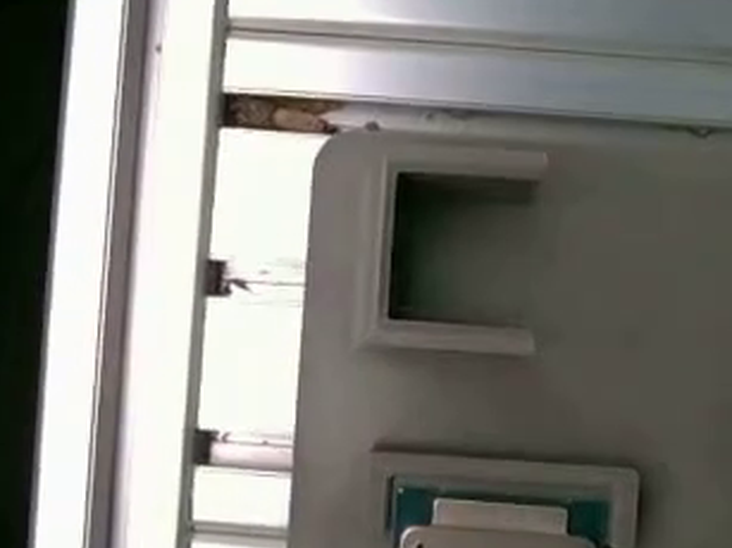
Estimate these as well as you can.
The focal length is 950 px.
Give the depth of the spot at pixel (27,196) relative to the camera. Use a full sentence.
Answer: Relative to the camera, the spot at pixel (27,196) sits at a depth of 105.5 centimetres.
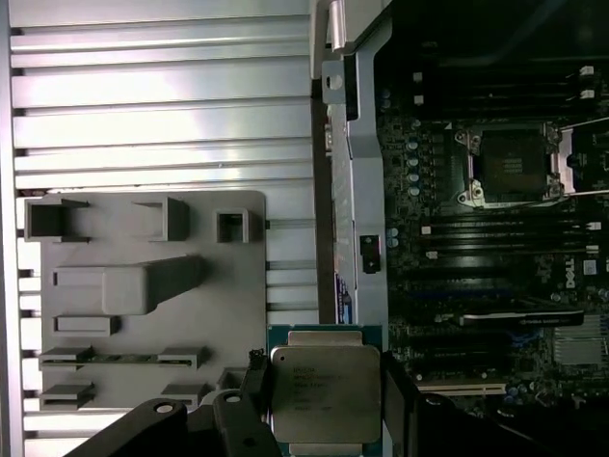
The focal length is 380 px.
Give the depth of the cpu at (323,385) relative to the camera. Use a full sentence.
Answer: Relative to the camera, the cpu at (323,385) sits at a depth of 14.5 centimetres.
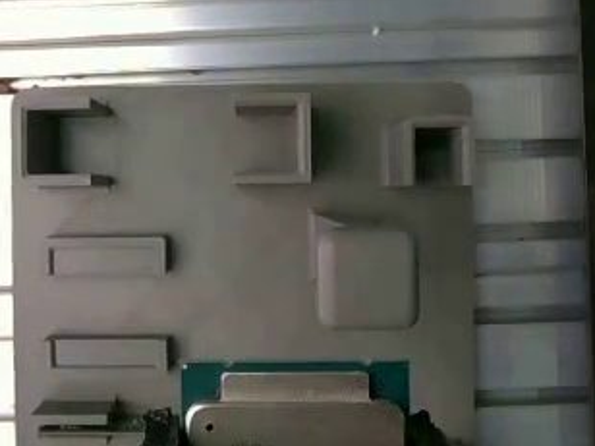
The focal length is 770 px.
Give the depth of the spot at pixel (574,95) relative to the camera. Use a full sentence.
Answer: Relative to the camera, the spot at pixel (574,95) sits at a depth of 37.1 centimetres.
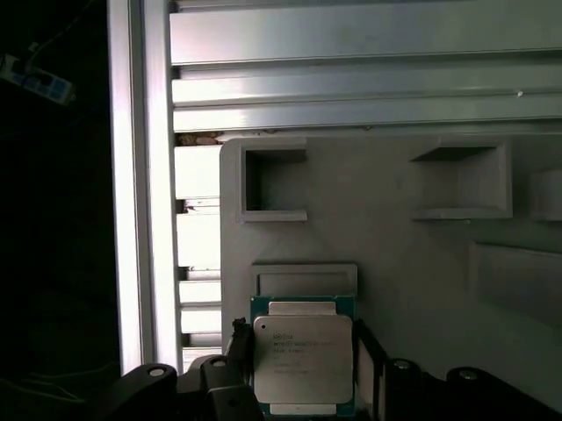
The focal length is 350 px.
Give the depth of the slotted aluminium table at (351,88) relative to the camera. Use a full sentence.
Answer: Relative to the camera, the slotted aluminium table at (351,88) sits at a depth of 20.3 centimetres.
